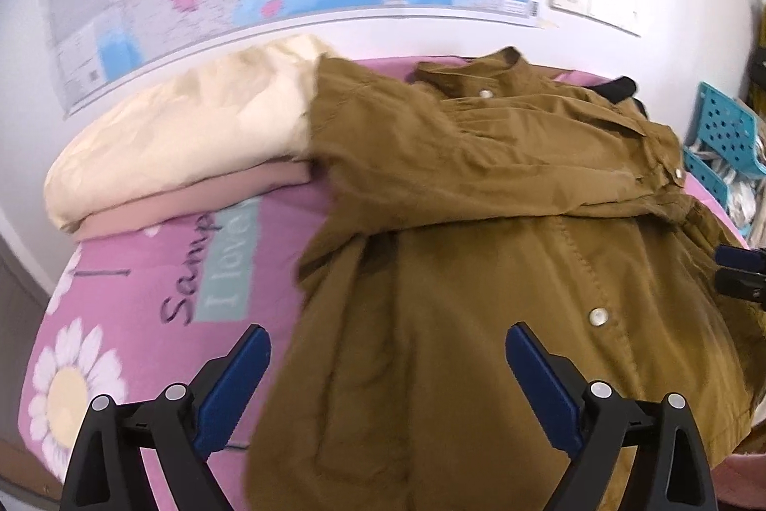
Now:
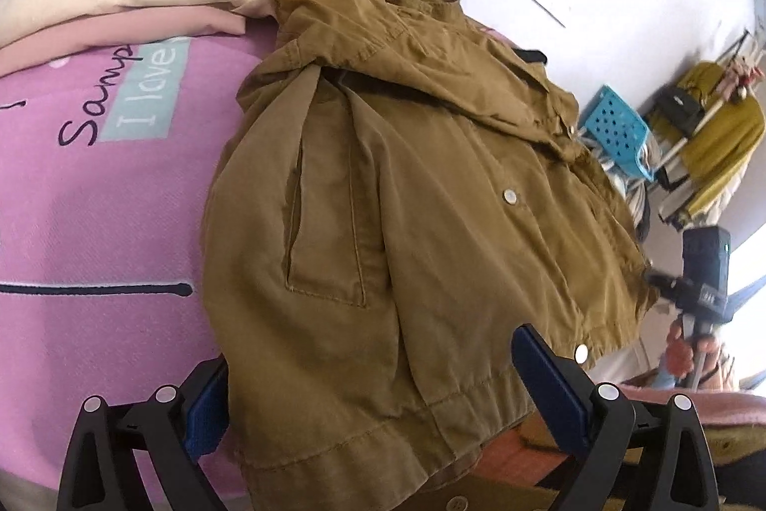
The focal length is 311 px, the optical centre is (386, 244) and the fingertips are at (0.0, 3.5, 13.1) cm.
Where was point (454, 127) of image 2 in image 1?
[532, 245]
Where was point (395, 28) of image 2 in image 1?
[445, 147]
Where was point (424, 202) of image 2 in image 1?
[459, 383]
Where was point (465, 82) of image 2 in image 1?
[537, 184]
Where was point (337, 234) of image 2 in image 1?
[366, 431]
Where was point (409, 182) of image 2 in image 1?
[446, 364]
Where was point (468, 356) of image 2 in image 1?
out of view
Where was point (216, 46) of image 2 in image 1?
[283, 206]
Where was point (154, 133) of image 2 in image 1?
[236, 315]
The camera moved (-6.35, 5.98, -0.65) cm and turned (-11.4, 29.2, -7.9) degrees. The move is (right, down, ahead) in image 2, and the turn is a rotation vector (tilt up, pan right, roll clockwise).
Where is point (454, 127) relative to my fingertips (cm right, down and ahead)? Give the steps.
In image 1: (532, 245)
Lens distortion: small
Corrected for the turn = (532, 245) rotated by (11.4, -29.2, 7.9) degrees = (368, 192)
Disparity in x = 368 − 454 = -86 px
Pixels from centre = 368 − 386 = -18 px
Depth = (focal length × move right − pixels from centre × move ahead) ÷ disparity = (311 × (-6.35) − (-18) × (-0.65)) ÷ (-86) = (-1974.85 − 11.7) ÷ (-86) = -1986.55 ÷ (-86) = 23.1 cm
Right of the camera ≈ 5.4 cm
Down from the camera ≈ -9.3 cm
From the fingertips = (right, down, depth) − fingertips = (5.4, -9.3, 23.1) − (0.0, 3.5, 13.1) = (5.4, -12.8, 10.0) cm
Between the fingers? no
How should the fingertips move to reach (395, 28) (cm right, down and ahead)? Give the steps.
In image 1: (445, 147)
Lens distortion: significant, but it mostly cancels in the depth
Corrected for the turn = (445, 147) rotated by (11.4, -29.2, 7.9) degrees = (300, 68)
Disparity in x = 300 − 395 = -95 px
Pixels from centre = 300 − 386 = -86 px
Depth = (focal length × move right − pixels from centre × move ahead) ÷ disparity = (311 × (-6.35) − (-86) × (-0.65)) ÷ (-95) = (-1974.85 − 55.9) ÷ (-95) = -2030.75 ÷ (-95) = 21.4 cm
Right of the camera ≈ 0.8 cm
Down from the camera ≈ -18.0 cm
From the fingertips = (right, down, depth) − fingertips = (0.8, -18.0, 21.4) − (0.0, 3.5, 13.1) = (0.8, -21.5, 8.3) cm
Between the fingers? no
